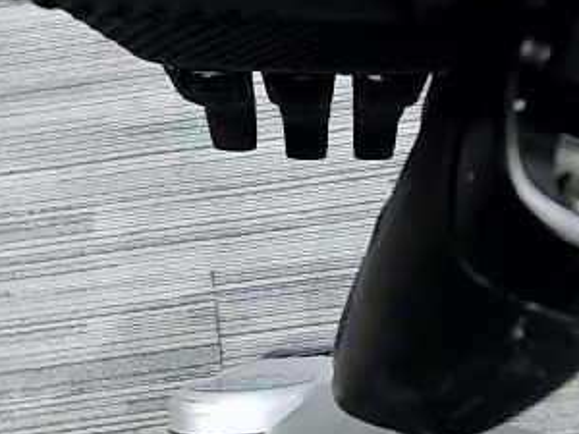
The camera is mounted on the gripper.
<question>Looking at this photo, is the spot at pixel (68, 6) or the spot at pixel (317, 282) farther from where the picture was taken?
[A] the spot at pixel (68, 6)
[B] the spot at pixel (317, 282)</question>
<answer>B</answer>
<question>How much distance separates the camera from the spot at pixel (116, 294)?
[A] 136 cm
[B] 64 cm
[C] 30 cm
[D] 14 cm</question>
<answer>B</answer>
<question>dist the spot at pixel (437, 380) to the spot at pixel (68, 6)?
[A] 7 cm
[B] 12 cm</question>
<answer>A</answer>
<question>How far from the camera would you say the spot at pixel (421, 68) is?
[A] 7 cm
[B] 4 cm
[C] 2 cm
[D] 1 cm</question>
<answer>A</answer>
